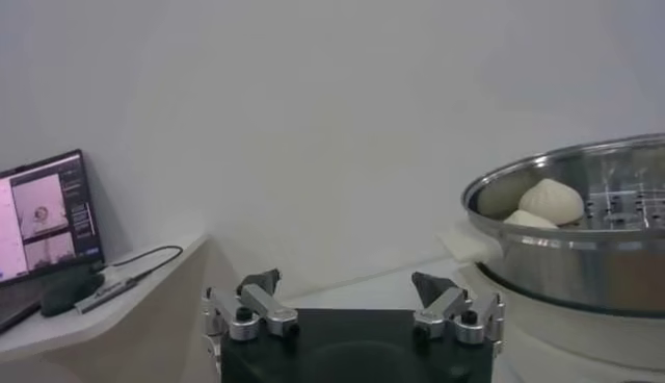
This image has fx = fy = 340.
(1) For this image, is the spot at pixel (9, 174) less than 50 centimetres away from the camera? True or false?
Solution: False.
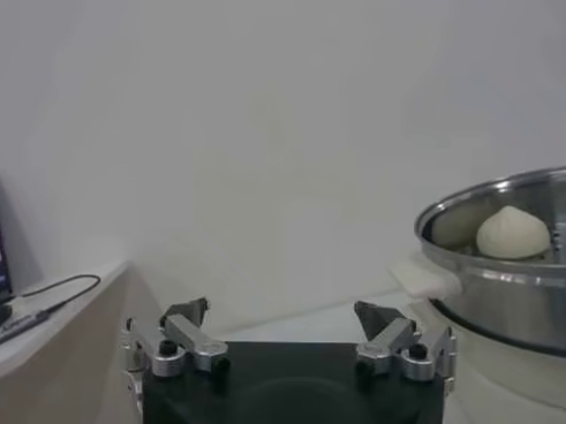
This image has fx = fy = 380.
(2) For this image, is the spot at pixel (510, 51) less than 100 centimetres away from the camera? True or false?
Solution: True.
